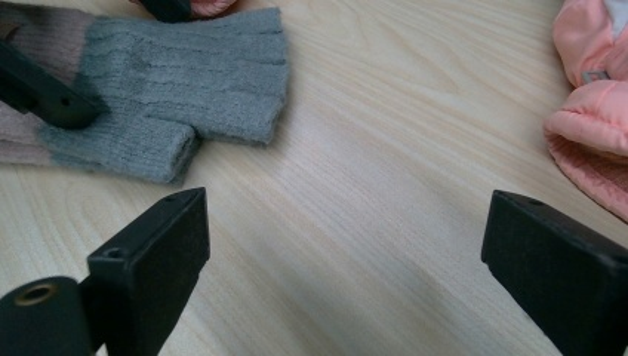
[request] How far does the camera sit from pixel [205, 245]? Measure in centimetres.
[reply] 8.7 cm.
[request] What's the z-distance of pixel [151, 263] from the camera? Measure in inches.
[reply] 2.4 in.
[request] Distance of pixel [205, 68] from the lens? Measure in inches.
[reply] 6.4 in.
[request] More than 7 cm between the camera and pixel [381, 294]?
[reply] Yes.
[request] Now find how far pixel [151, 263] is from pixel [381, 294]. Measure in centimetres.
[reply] 8.7 cm.
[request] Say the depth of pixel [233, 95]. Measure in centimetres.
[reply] 15.5 cm.
